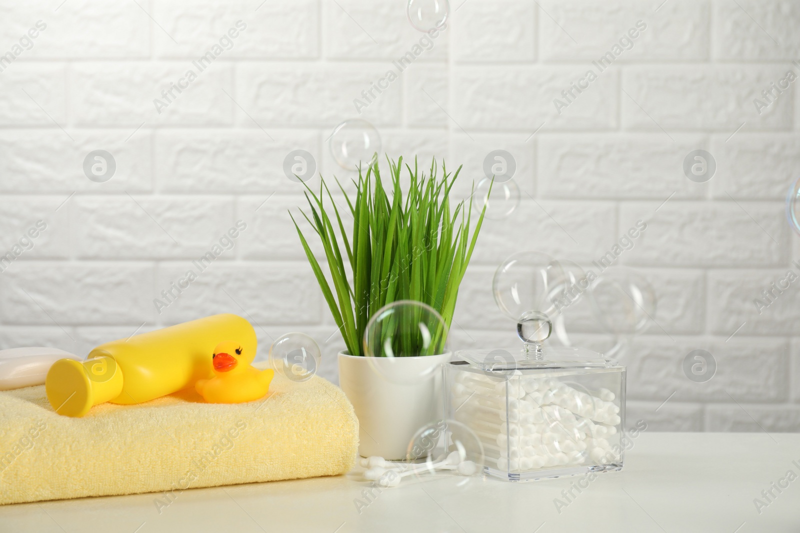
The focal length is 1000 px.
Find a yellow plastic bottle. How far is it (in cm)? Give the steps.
Location: (144, 365)
Opposite edges: (48, 395), (253, 330)
Apparent size = sqrt((253 - 48)^2 + (395 - 330)^2) = 215 px
Physical size ≈ 15.9 cm
Depth = focal length * physical size / apparent size = 1000 * 15.9 / 215 = 74.0 cm
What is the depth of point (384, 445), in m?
0.777
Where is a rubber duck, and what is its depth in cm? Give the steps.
Location: (234, 376)
Opposite edges: (198, 380), (274, 372)
Apparent size = sqrt((274 - 198)^2 + (380 - 372)^2) = 76 px
Physical size ≈ 5.8 cm
Depth = focal length * physical size / apparent size = 1000 * 5.8 / 76 = 76.3 cm
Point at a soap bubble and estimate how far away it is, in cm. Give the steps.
Location: (406, 342)
Opposite edges: (364, 333), (449, 352)
Apparent size = sqrt((449 - 364)^2 + (352 - 333)^2) = 87 px
Physical size ≈ 6.6 cm
Depth = focal length * physical size / apparent size = 1000 * 6.6 / 87 = 75.9 cm
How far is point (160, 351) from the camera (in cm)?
75.3
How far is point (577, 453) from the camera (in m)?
0.726
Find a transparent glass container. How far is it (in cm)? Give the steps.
Location: (540, 410)
Opposite edges: (446, 389), (623, 427)
Apparent size = sqrt((623 - 446)^2 + (427 - 389)^2) = 181 px
Physical size ≈ 13.1 cm
Depth = focal length * physical size / apparent size = 1000 * 13.1 / 181 = 72.4 cm
